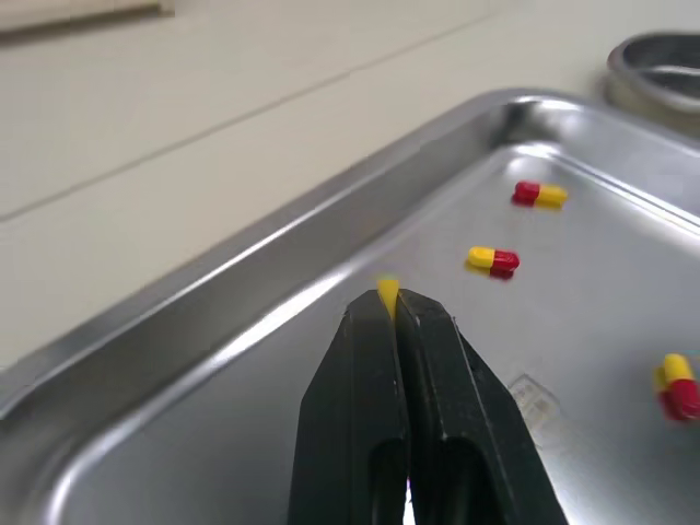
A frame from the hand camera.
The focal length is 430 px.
Distance of the red-yellow capsule @ <387, 292> from camera < 0.06 m?
=> Nope
I'd like to know which is nearer the camera: point <308, 108> or point <409, 266>.
=> Point <409, 266>
